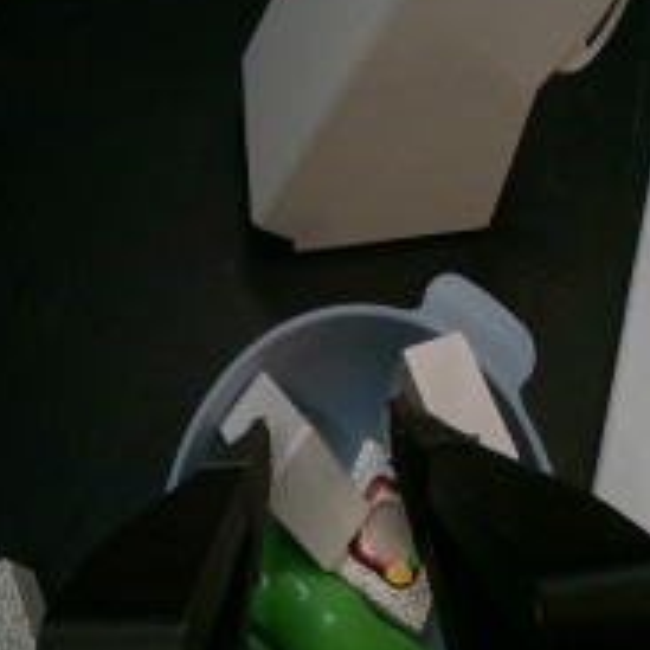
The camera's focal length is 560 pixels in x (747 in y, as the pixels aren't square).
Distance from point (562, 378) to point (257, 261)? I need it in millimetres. 141 mm
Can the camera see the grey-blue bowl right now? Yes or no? yes
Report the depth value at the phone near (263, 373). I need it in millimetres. I'd need a view that shows the phone, and this one doesn't.
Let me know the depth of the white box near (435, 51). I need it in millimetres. 186 mm
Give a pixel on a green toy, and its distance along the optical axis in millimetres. (349, 637), 163 mm
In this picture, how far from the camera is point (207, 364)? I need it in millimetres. 243 mm
